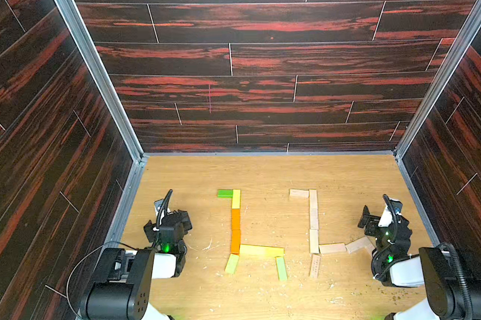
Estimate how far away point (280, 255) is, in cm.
91.6
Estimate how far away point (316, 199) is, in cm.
105.0
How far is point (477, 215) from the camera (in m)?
0.813
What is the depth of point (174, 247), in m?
0.738
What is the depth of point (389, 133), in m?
1.164
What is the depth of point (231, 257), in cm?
90.8
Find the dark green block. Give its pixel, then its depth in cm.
(222, 194), 108.3 cm
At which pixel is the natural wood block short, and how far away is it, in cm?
(334, 248), 93.5 cm
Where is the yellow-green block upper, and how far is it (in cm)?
(236, 195), 105.4 cm
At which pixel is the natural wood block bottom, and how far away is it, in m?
(315, 262), 0.895 m
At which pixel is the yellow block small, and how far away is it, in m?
(271, 252), 0.928 m
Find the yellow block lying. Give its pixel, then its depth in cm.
(245, 251), 92.4 cm
